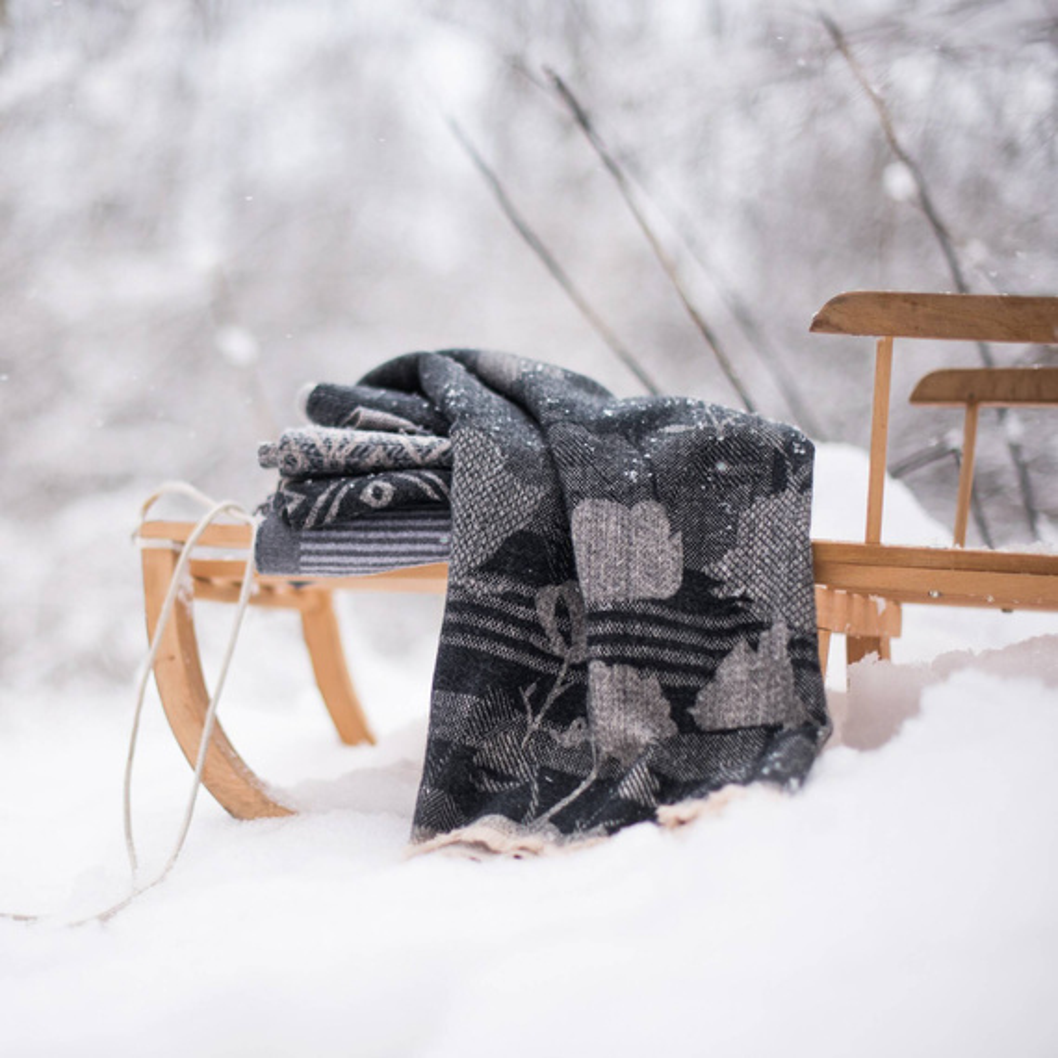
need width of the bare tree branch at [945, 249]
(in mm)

Measured across, the bare tree branch at [945, 249] comes to 18 millimetres.

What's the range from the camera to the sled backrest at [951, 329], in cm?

Looking through the camera, the sled backrest at [951, 329] is about 126.1 centimetres away.

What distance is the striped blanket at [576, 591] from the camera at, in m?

The striped blanket at [576, 591] appears at a camera distance of 1.371 metres.

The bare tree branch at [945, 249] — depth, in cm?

The camera is separated from the bare tree branch at [945, 249] by 218.3 centimetres.

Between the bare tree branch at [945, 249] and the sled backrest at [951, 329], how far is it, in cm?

The direct distance between the sled backrest at [951, 329] and the bare tree branch at [945, 249] works out to 99.0 centimetres.

